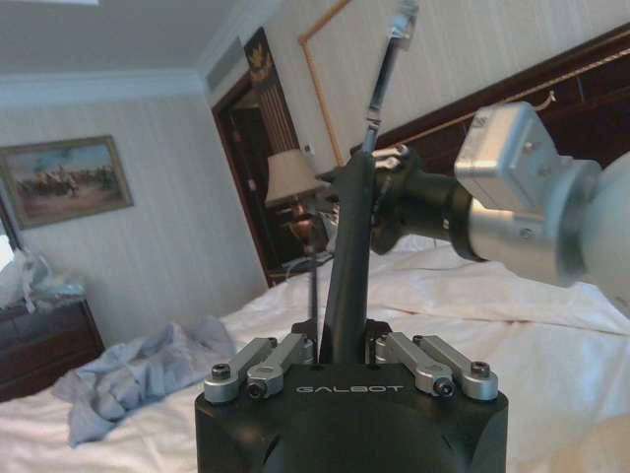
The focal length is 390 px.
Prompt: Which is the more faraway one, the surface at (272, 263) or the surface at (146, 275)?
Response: The surface at (272, 263)

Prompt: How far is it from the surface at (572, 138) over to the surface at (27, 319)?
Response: About 2.98 m

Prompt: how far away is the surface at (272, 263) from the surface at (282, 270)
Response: About 1.21 m

